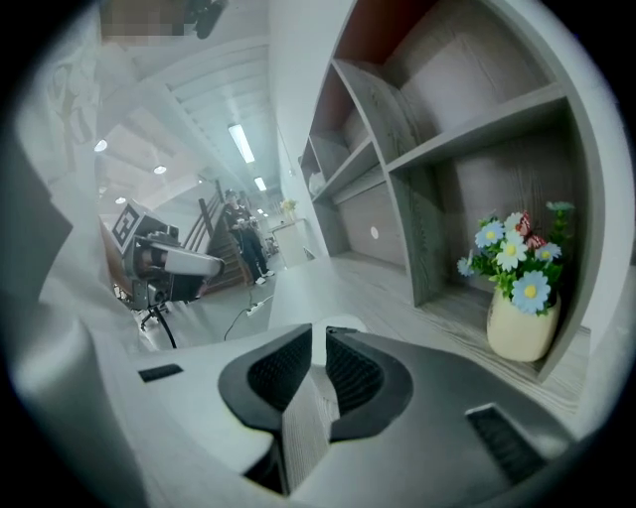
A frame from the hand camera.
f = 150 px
1. Which sits closer to the camera, the surface at (240, 171) or the surface at (327, 261), in this frame?
the surface at (327, 261)
2. Camera-to-surface at (302, 368) range (centimetres)?
approx. 9 cm
3. If I'm looking through this camera, how far away is the surface at (233, 278) (centimetres)?
approx. 294 cm
4. I need to know: is the surface at (298, 213) over 130 cm from the camera? Reply YES or NO.
YES
5. what depth is the surface at (208, 336) at
Use centimetres.
approx. 133 cm
6. I need the actual distance from the surface at (325, 291) to the surface at (298, 213), not the on-screen one. Use centimetres.
approx. 196 cm
7. How far off is the surface at (325, 291) from whoever took this picture (centimetres)?
approx. 49 cm
